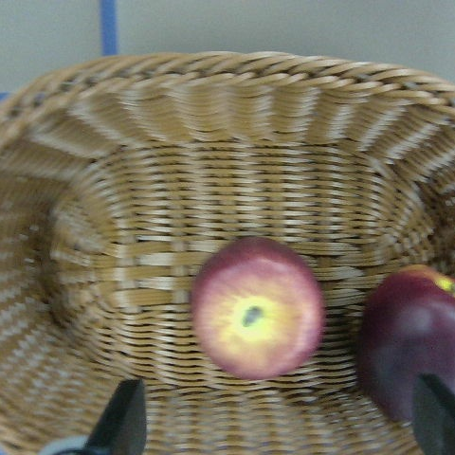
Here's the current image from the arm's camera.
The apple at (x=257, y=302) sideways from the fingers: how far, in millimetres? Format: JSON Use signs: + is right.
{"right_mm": -5}

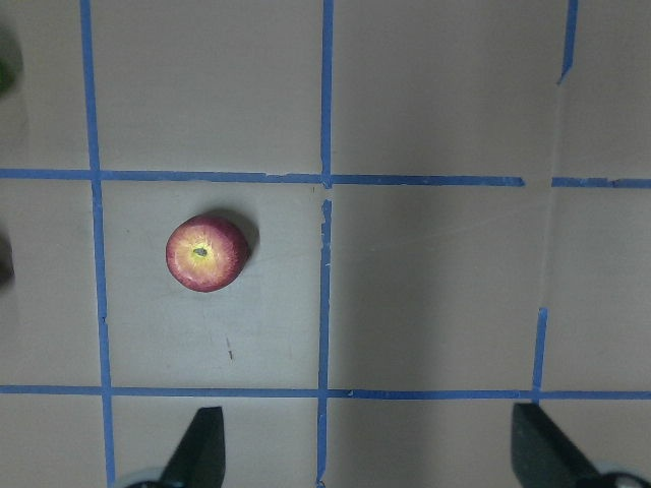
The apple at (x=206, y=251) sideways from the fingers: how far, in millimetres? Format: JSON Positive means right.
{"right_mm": -128}

